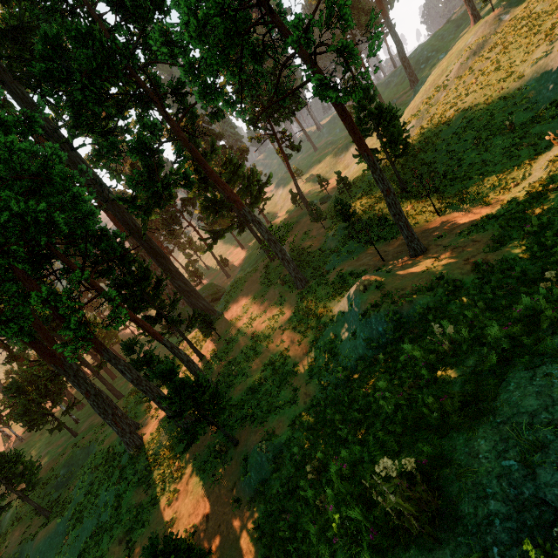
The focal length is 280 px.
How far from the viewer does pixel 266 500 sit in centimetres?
1162

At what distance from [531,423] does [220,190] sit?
33.2 m

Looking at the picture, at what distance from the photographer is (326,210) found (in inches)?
1468

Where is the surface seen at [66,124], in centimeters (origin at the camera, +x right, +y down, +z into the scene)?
(-1887, -1375, 2480)

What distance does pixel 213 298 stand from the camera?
142 ft

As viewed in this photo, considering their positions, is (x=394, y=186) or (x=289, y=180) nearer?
(x=394, y=186)

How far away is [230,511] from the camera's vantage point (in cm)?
1237

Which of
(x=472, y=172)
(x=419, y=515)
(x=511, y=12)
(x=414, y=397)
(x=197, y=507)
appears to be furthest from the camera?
(x=511, y=12)

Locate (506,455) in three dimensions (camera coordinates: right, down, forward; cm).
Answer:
(229, 178, 281)

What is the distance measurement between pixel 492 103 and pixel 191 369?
27.5 meters

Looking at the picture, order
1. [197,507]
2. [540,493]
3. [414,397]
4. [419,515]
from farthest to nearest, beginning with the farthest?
[197,507] > [414,397] > [419,515] > [540,493]

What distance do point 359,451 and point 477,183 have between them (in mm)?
17908

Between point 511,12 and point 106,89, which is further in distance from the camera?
point 511,12

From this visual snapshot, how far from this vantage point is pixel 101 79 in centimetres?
1978

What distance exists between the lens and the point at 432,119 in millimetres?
25797

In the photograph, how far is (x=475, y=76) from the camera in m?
23.8

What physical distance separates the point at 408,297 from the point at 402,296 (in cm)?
31

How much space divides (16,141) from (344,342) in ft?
60.7

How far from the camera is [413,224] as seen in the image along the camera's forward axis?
19.0 metres

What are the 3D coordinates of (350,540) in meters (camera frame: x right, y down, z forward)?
(0.89, 3.22, 3.45)

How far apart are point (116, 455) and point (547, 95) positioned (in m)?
37.5

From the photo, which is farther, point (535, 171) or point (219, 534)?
point (535, 171)

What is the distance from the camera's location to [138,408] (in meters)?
24.9
